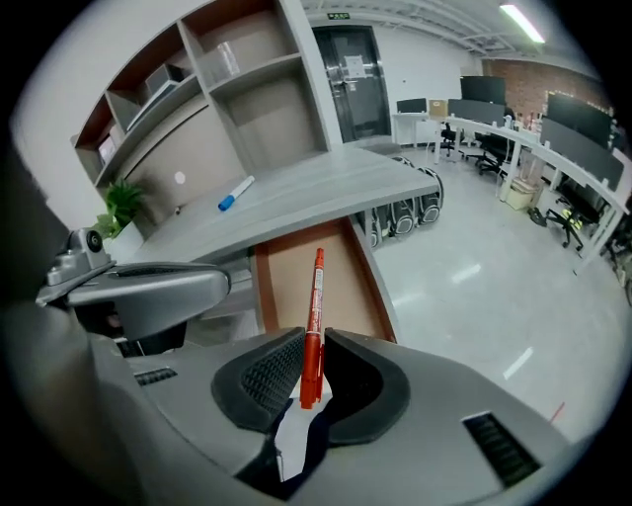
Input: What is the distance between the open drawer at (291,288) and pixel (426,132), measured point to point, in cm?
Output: 401.9 centimetres
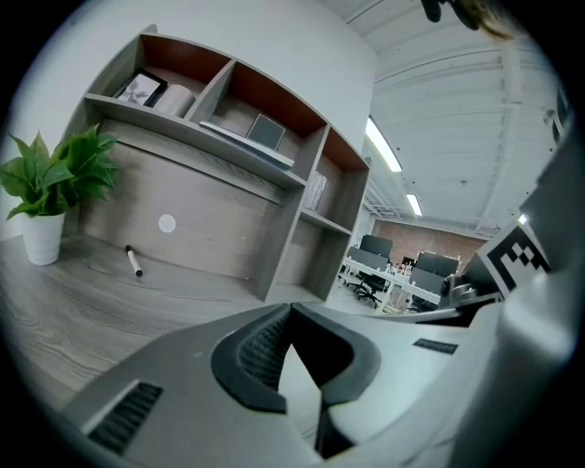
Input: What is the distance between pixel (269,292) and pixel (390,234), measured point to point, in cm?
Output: 532.5 centimetres
